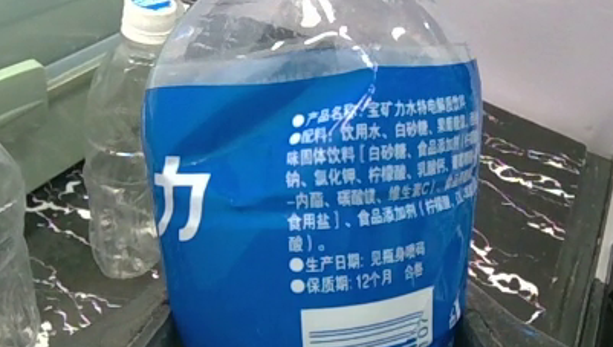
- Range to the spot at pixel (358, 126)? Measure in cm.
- 8.9 centimeters
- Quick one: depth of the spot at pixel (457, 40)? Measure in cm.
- 10.4 centimeters
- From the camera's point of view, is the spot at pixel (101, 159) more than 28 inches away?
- no
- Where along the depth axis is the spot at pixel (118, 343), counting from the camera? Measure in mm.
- 96 millimeters
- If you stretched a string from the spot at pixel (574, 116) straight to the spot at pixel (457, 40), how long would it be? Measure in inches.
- 29.3 inches
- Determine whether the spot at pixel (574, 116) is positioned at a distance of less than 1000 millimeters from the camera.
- yes
